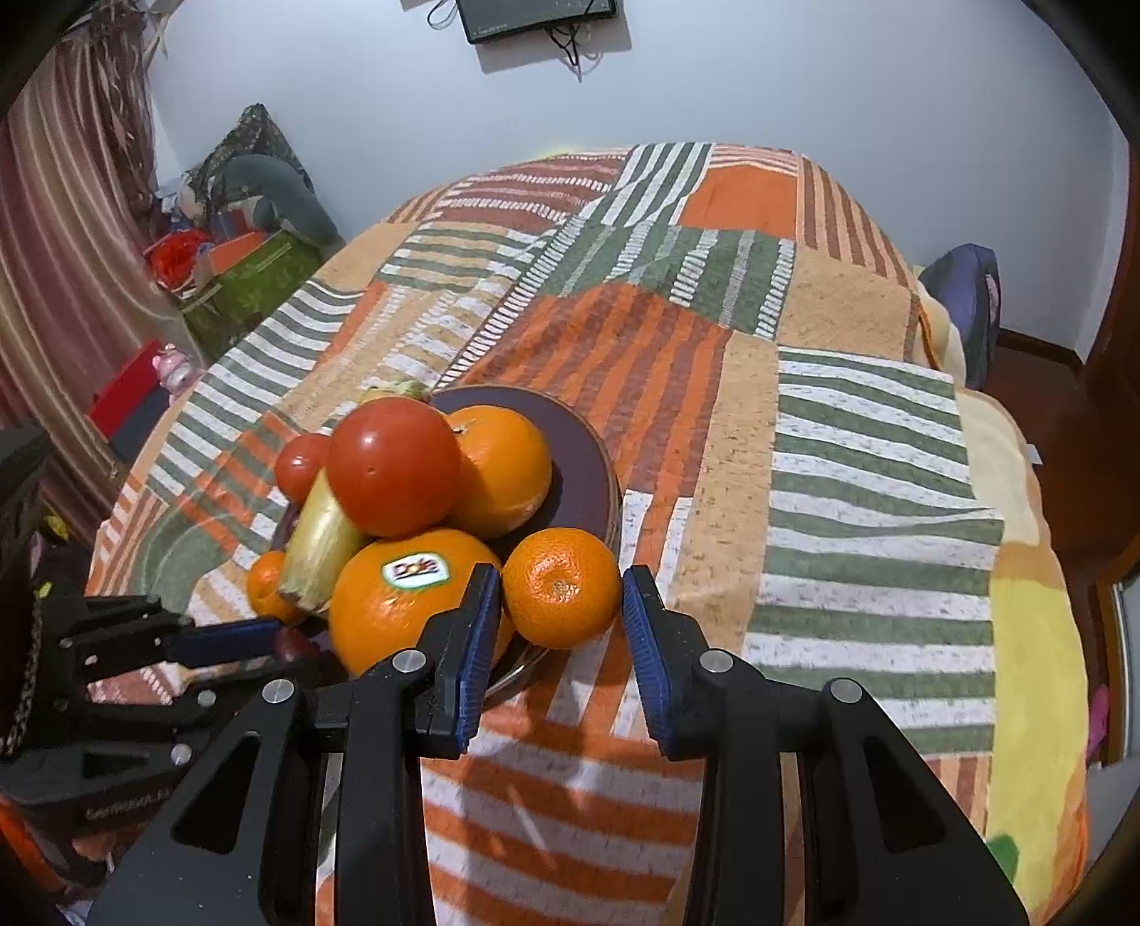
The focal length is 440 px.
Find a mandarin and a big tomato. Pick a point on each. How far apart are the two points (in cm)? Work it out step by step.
Mandarin: pixel (562, 588), depth ≈ 10.9 cm
Big tomato: pixel (393, 466), depth ≈ 13.3 cm
Gap across the image ≈ 6.1 cm
Depth gap = 13.3 − 10.9 = 2.4 cm
Straight-line distance = √(gap across the image² + depth gap²) = √(6.1² + 2.4²) = 6.6 cm
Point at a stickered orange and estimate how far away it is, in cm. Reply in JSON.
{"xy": [406, 598], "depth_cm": 12.1}
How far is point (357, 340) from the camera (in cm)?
37.9
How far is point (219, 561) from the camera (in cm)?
23.0
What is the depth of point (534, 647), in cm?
14.5
